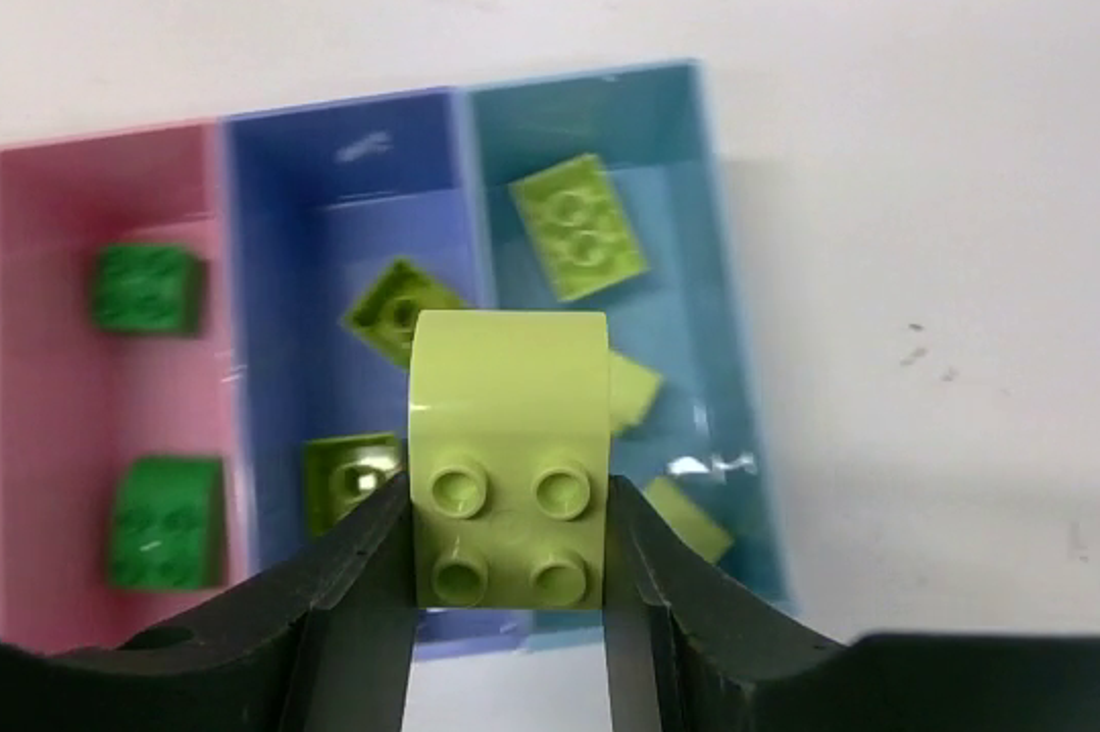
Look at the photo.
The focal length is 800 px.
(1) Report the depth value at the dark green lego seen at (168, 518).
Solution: approximately 27.1 centimetres
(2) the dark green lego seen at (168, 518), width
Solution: approximately 3.6 centimetres
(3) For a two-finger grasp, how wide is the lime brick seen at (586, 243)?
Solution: approximately 3.4 centimetres
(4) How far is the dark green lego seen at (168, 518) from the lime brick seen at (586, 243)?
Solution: approximately 17.2 centimetres
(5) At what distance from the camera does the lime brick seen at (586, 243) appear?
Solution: approximately 28.3 centimetres
